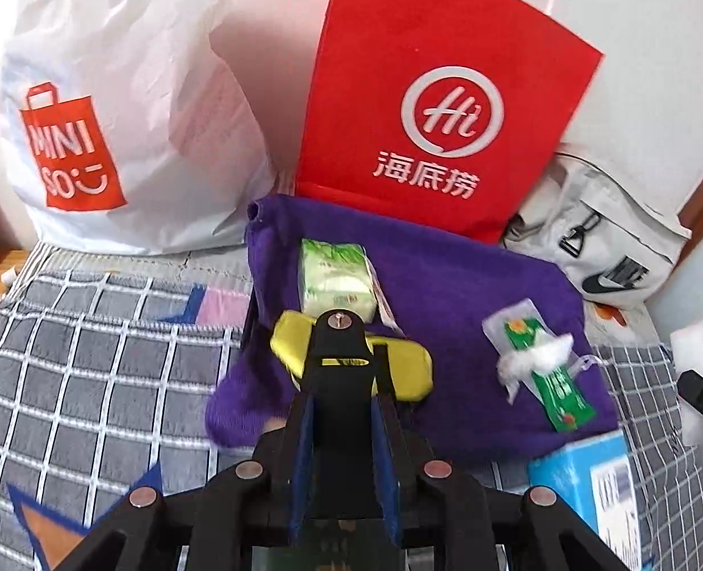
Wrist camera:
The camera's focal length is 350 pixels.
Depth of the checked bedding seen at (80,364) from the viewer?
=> 19.9 centimeters
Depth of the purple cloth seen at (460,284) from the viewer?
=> 34.1 centimeters
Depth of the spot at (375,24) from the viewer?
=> 19.5 centimeters
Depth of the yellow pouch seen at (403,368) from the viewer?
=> 21.9 centimeters
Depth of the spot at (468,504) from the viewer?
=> 5.9 centimeters
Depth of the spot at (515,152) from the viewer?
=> 27.5 centimeters
